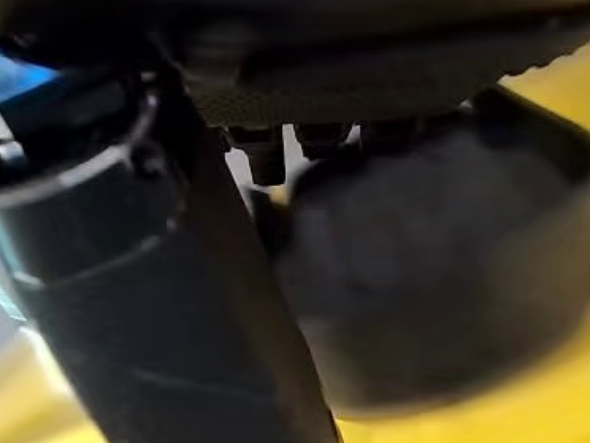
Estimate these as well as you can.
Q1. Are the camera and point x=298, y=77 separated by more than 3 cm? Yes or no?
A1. Yes

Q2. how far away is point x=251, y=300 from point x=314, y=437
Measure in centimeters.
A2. 2.4 cm

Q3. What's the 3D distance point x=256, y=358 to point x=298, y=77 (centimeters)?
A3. 3.7 cm

